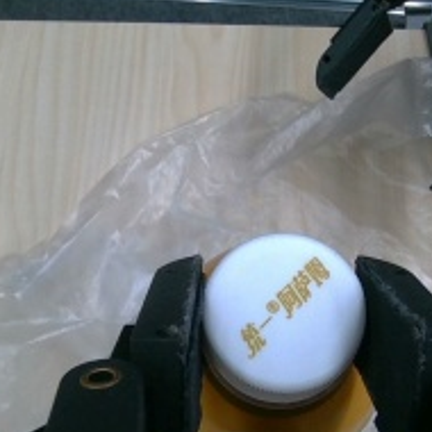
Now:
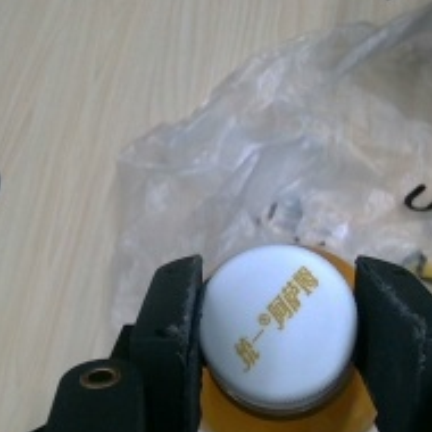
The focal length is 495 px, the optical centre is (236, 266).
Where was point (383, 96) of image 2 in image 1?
[320, 194]
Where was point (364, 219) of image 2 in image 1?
hidden
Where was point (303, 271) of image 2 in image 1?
moved
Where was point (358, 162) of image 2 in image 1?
hidden
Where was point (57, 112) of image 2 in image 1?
out of view
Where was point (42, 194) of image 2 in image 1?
out of view
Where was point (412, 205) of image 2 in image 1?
hidden
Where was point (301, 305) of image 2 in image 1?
moved
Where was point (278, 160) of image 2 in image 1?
hidden
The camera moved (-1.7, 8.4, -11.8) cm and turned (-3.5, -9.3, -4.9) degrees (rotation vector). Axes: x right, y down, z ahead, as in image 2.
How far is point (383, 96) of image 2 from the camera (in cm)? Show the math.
Same point in image 1: (320, 194)
Lens distortion: small
Without the rotation = (320, 194) rotated by (3.5, 9.3, 4.9) degrees = (415, 170)
Parallax in y = 170 - 96 = 74 px
Pixels from centre = 170 - 266 = -96 px
Depth = (focal length · move down - pixels from centre · move ahead) / parallax = (495 · 8.4 - (-96) · (-11.8)) / 74 = (4158 - 1132.8) / 74 = 3025.2 / 74 = 40.9 cm
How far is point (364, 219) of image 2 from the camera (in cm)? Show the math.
Same point in image 1: hidden, so can't triangulate
Estimated depth ≈ 37.6 cm
